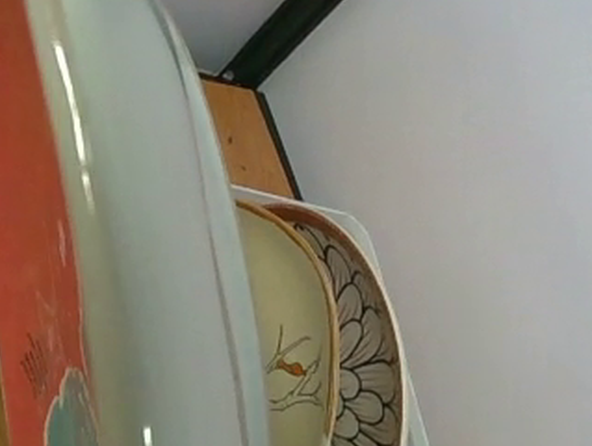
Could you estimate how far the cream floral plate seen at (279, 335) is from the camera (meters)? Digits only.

0.329

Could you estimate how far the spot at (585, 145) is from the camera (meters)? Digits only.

0.529

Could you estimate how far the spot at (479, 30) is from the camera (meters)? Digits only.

0.599

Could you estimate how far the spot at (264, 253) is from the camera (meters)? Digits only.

0.337

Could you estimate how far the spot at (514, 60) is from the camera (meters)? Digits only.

0.574

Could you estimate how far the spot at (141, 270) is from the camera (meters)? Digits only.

0.067

